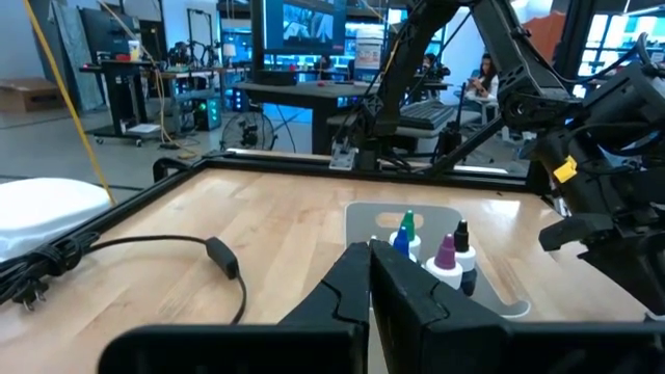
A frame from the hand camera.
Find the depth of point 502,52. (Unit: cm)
42.8 centimetres
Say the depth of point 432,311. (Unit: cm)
6.2 centimetres
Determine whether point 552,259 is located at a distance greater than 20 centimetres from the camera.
yep
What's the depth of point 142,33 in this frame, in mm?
3815 millimetres
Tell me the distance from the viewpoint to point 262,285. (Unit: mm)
386 millimetres
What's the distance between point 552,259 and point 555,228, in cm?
17.3 centimetres
